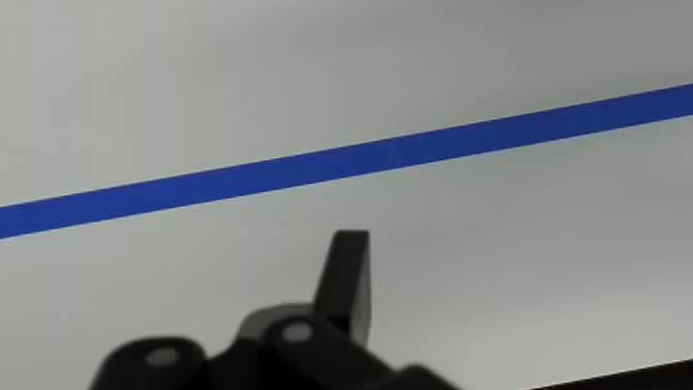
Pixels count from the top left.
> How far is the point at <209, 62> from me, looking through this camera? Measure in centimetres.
46.5 centimetres
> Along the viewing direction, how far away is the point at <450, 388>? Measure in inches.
3.7 inches
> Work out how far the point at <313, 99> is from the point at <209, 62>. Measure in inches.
2.6 inches
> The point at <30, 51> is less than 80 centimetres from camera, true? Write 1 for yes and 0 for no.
1
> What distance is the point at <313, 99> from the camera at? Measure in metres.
0.480 metres
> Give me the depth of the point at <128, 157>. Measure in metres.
0.500 metres
